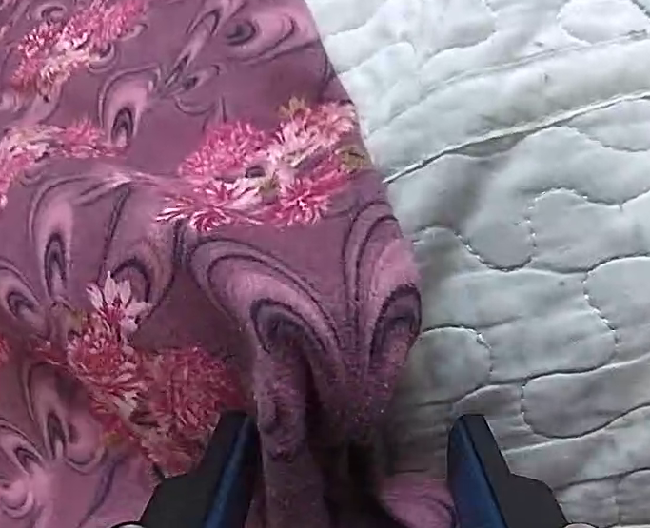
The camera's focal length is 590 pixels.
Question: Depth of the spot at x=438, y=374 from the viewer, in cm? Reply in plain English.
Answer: The spot at x=438, y=374 sits 12.6 cm from the camera.

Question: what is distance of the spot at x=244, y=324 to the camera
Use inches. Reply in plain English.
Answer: The depth of the spot at x=244, y=324 is 4.3 in.

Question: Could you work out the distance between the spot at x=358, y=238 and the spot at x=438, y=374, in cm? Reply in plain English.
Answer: The segment joining the spot at x=358, y=238 and the spot at x=438, y=374 has a length of 3.6 cm.

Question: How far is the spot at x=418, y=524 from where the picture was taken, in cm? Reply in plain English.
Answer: From where the picture was taken, the spot at x=418, y=524 is about 11.5 cm away.

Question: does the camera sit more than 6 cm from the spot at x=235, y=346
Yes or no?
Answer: Yes.

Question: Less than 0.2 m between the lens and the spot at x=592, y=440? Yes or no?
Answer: Yes.

